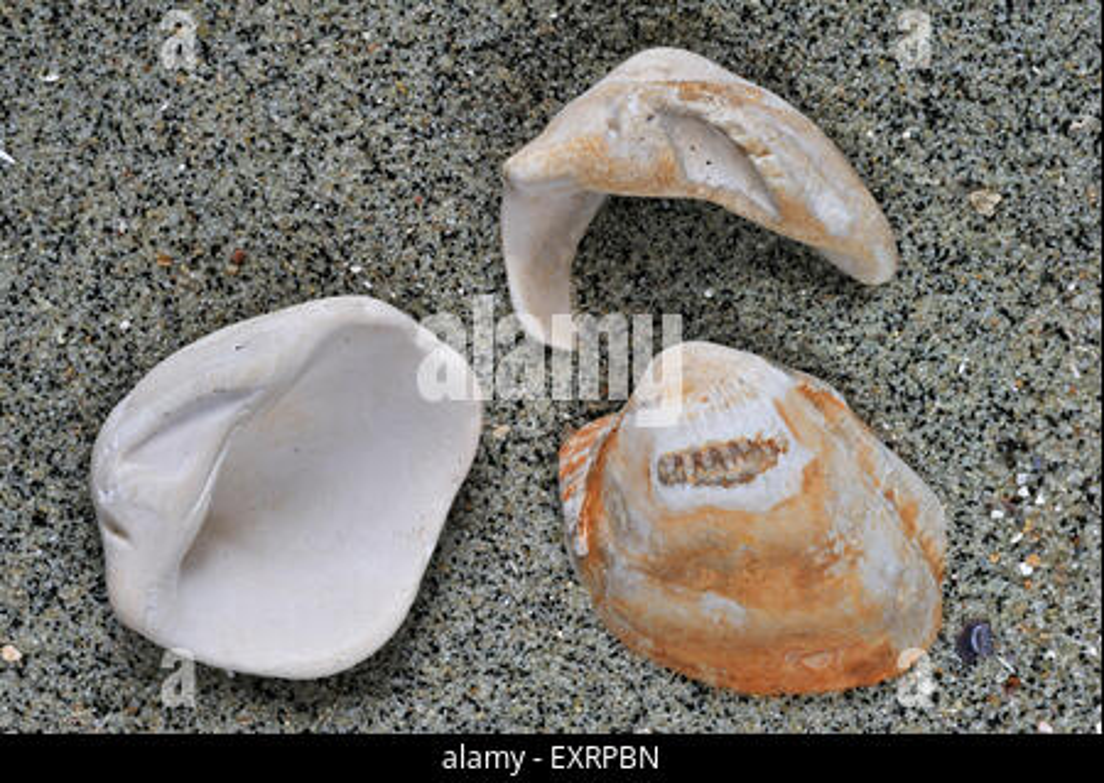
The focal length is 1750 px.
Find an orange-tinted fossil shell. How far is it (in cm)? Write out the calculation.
Location: (751, 531)
Edge pixels: (585, 428), (933, 634)
Size in the image = sqrt((933 - 585)^2 + (634 - 428)^2) = 404 px
Actual size ≈ 4.6 cm
Distance from the camera = focal length * actual size / size in the image = 1750 * 4.6 / 404 = 19.9 cm
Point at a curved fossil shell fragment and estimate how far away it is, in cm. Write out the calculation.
Location: (680, 158)
Edge pixels: (509, 187), (847, 163)
Size in the image = sqrt((847 - 509)^2 + (187 - 163)^2) = 339 px
Actual size ≈ 3.7 cm
Distance from the camera = focal length * actual size / size in the image = 1750 * 3.7 / 339 = 19.1 cm
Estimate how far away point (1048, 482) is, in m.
0.207
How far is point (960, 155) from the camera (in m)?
0.203
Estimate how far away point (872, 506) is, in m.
0.198
